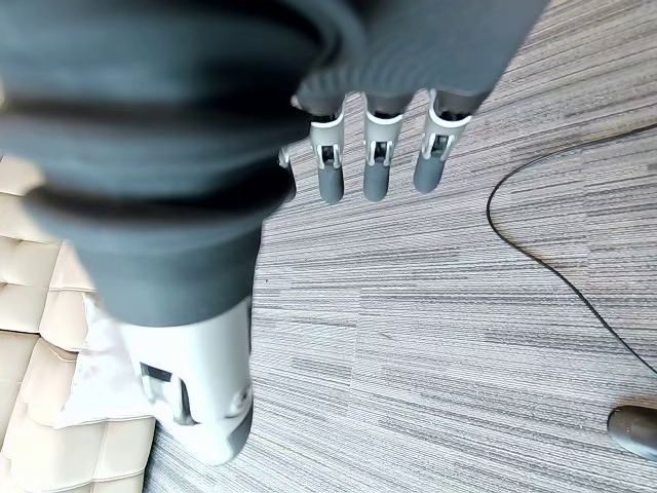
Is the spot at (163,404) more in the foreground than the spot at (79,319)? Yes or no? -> yes
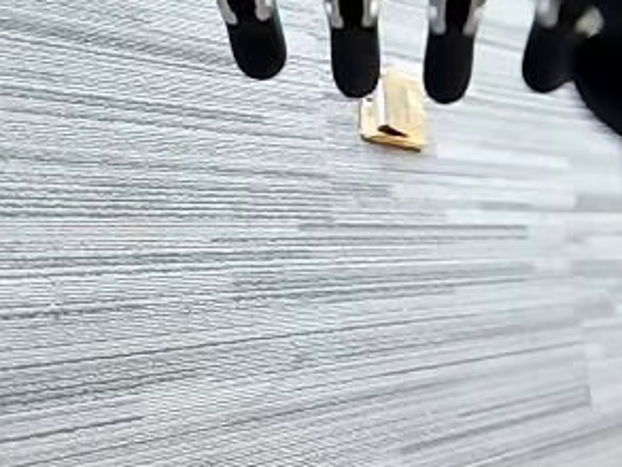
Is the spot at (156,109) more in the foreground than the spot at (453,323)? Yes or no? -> yes
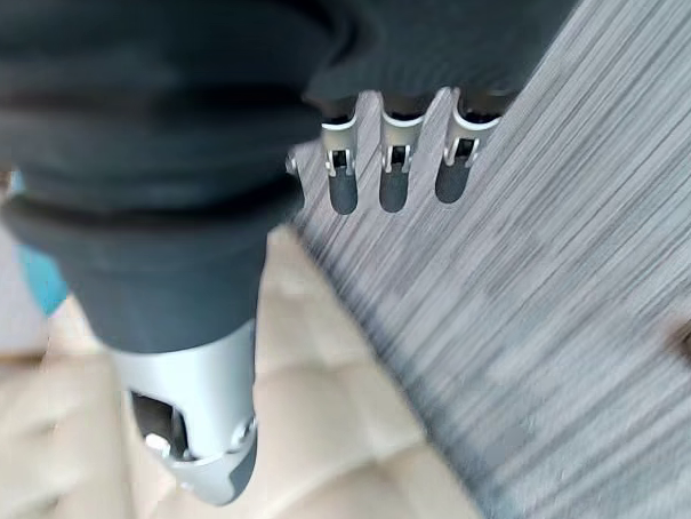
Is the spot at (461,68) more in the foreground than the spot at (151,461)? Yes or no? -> yes
